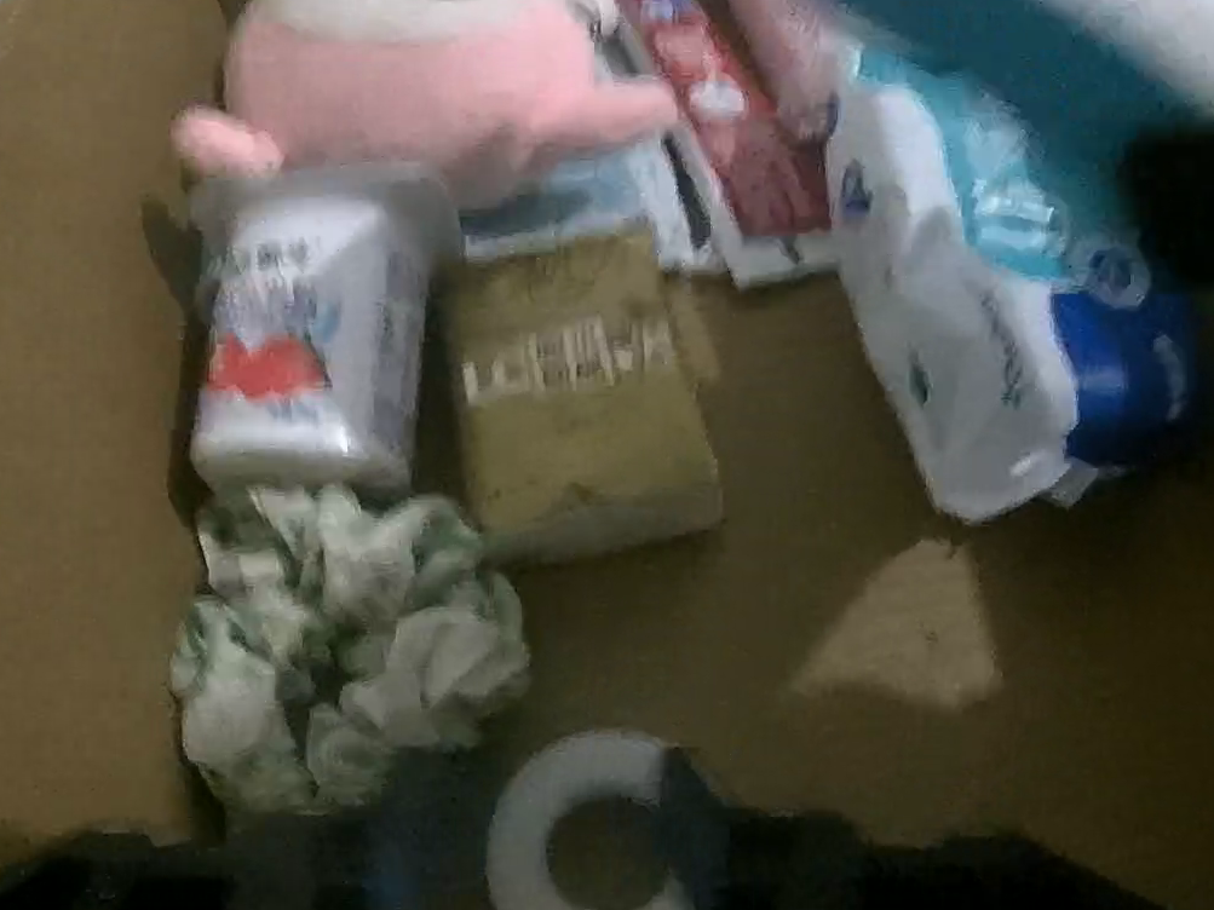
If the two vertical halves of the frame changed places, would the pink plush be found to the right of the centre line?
yes
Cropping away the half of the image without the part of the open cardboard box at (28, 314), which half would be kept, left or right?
left
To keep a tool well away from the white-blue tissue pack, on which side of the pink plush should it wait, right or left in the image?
left
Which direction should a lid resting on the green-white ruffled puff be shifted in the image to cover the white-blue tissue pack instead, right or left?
right
